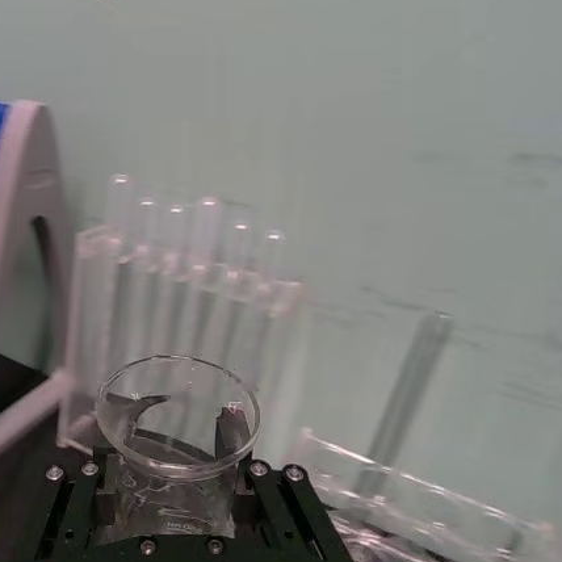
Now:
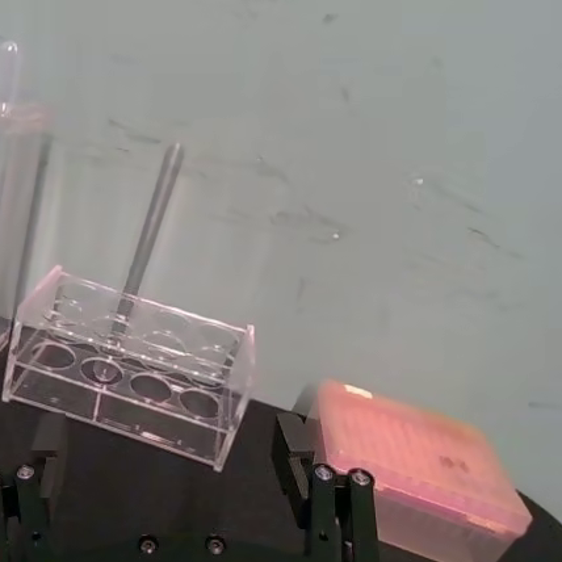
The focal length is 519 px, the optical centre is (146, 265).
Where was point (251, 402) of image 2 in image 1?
out of view
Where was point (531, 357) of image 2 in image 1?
out of view
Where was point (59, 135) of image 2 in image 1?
[307, 299]
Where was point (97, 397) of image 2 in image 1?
out of view
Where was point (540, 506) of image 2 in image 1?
out of view
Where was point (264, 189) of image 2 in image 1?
[557, 365]
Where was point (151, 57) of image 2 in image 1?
[412, 227]
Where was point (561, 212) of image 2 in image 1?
out of view
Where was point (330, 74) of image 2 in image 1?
out of view
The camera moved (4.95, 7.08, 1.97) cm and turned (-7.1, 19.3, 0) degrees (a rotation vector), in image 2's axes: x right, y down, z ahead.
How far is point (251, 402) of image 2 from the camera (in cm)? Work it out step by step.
In image 1: out of view, so can't triangulate
Depth ≈ 41.5 cm
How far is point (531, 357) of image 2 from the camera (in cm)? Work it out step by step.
In image 1: out of view, so can't triangulate
Depth ≈ 37.1 cm
